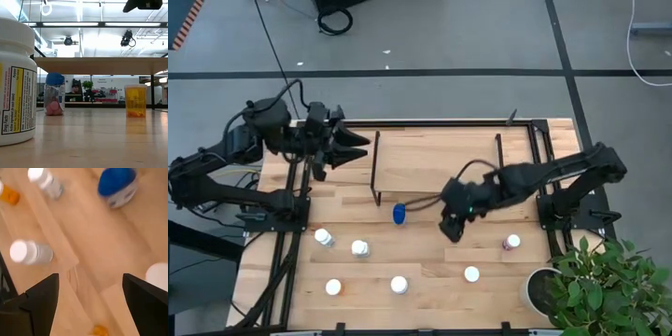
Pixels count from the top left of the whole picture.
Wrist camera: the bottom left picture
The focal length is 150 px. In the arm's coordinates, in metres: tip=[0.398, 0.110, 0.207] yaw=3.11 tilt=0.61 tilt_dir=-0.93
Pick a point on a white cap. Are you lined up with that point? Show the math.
White cap: at (162, 275)
Going straight down, the gripper lands at: (125, 272)
Offset right in the picture: about 0.059 m
Offset up in the picture: about -0.002 m
Picture right, in the arm's axes = (cos(yaw), sin(yaw)) = (cos(3.11), sin(3.11)) = (-1.000, 0.032)
Picture up, in the arm's axes = (-sin(yaw), cos(yaw)) = (-0.032, -1.000)
Move = offset right * picture right + offset up * picture up = 0.059 * (-1.000, 0.032) + (-0.002) * (-0.032, -1.000) = (-0.059, 0.004) m
Goal = tip + move = (0.398, 0.110) + (-0.059, 0.004) = (0.339, 0.114) m
Distance to move = sqrt((-0.059)^2 + 0.004^2) = 0.059 m
Lined up (within 0.02 m)? 0.059 >= 0.02, so no
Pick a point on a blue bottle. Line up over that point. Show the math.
Blue bottle: at (116, 184)
Going straight down, the gripper lands at: (125, 272)
Offset right in the picture: about 0.000 m
Offset up in the picture: about 0.142 m
Picture right, in the arm's axes = (cos(yaw), sin(yaw)) = (cos(3.11), sin(3.11)) = (-1.000, 0.032)
Picture up, in the arm's axes = (-sin(yaw), cos(yaw)) = (-0.032, -1.000)
Move = offset right * picture right + offset up * picture up = 0.000 * (-1.000, 0.032) + 0.142 * (-0.032, -1.000) = (-0.005, -0.142) m
Goal = tip + move = (0.398, 0.110) + (-0.005, -0.142) = (0.393, -0.032) m
Distance to move = sqrt((-0.005)^2 + (-0.142)^2) = 0.142 m
Lined up to begin with (within 0.02 m)? 0.142 >= 0.02, so no
